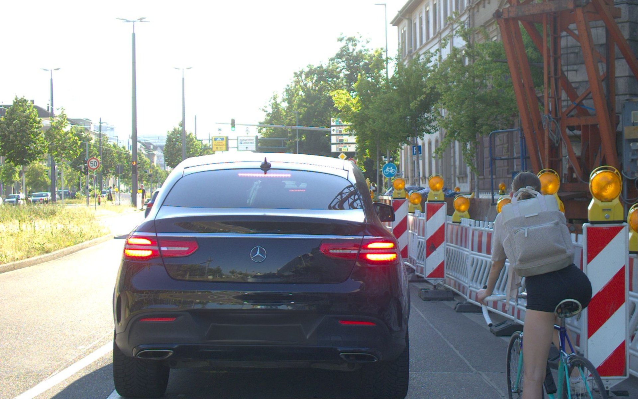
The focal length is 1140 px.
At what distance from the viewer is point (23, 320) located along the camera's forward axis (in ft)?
40.5

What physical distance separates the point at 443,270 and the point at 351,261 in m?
8.45

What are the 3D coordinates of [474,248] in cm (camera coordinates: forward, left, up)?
(1506, -209, -70)

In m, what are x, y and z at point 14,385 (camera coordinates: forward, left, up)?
(8.53, 2.27, -1.41)

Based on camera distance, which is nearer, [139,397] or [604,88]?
[139,397]

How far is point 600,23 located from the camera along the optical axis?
15.7 m

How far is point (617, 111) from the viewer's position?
14948 mm

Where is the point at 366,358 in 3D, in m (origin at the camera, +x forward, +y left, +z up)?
(7.00, -0.31, -1.00)

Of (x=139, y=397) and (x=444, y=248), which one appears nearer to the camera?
(x=139, y=397)

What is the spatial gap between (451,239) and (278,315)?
28.5 ft

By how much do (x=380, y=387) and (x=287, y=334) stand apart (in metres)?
1.05

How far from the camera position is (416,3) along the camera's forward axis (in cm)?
6716

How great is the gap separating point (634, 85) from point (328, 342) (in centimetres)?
1135

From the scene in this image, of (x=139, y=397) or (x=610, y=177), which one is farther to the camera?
(x=610, y=177)

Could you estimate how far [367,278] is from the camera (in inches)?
277

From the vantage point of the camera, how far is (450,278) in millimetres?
15310

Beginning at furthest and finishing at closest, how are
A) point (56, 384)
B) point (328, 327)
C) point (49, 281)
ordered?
point (49, 281), point (56, 384), point (328, 327)

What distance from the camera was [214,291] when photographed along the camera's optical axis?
23.0 ft

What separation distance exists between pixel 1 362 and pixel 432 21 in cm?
5748

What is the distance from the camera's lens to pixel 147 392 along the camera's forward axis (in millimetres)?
7452

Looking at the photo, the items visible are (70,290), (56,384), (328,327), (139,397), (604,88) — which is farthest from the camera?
(70,290)

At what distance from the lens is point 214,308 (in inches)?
274

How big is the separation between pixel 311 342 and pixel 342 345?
191 mm
